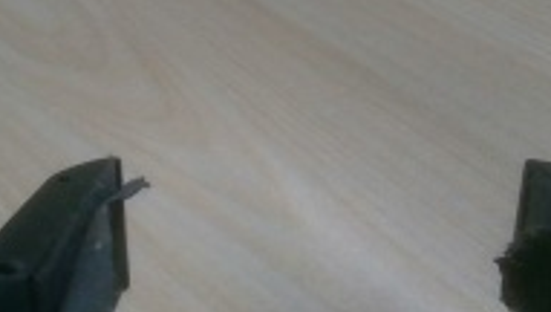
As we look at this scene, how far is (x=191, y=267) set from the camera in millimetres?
147

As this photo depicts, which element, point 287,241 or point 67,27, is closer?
point 287,241

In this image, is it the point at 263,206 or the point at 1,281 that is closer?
the point at 1,281

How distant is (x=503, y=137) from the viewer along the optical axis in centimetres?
15.5

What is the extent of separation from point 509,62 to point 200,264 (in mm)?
96

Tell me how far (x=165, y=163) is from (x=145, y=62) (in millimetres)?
37

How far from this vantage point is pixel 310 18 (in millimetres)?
185

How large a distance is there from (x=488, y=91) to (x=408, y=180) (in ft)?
0.113

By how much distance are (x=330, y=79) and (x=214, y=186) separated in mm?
44

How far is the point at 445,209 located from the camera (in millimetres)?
147

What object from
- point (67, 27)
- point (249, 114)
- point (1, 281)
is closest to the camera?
point (1, 281)

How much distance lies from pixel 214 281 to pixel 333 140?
0.153ft

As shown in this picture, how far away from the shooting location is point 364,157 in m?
0.157

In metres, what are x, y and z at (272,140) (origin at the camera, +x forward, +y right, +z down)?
(0.163, -0.001, -0.004)

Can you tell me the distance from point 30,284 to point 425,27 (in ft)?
0.465

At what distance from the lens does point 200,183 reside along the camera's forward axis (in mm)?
159

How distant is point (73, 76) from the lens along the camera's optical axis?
18.4cm

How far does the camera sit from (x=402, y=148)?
0.157 metres

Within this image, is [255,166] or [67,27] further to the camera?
[67,27]

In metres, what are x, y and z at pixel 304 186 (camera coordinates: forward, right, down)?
(0.155, 0.007, 0.007)

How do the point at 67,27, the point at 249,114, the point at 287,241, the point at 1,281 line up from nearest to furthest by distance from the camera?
the point at 1,281, the point at 287,241, the point at 249,114, the point at 67,27

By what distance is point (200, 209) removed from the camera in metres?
0.155

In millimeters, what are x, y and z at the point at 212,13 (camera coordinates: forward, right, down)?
(191, -19, -44)
